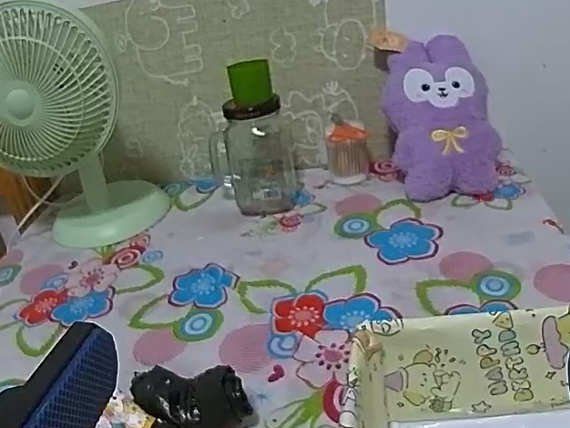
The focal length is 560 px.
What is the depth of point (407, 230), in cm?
62.6
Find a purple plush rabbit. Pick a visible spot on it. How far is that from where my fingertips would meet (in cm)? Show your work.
Where the fingertips would meet: pixel (345, 326), depth: about 12.9 cm
Purple plush rabbit: pixel (434, 100), depth: about 68.5 cm
Forward = object depth - fingertip depth = 68.5 - 12.9 = 55.6 cm
Right of the fingertips: about 11.5 cm
Down from the fingertips: about -12.5 cm
Distance = sqrt(forward^2 + right^2 + down^2) = sqrt(55.6^2 + 11.5^2 + (-12.5)^2) = 58.1 cm
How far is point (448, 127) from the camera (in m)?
0.674
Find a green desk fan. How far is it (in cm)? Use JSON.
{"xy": [35, 84], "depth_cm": 54.0}
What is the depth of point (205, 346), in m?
0.472
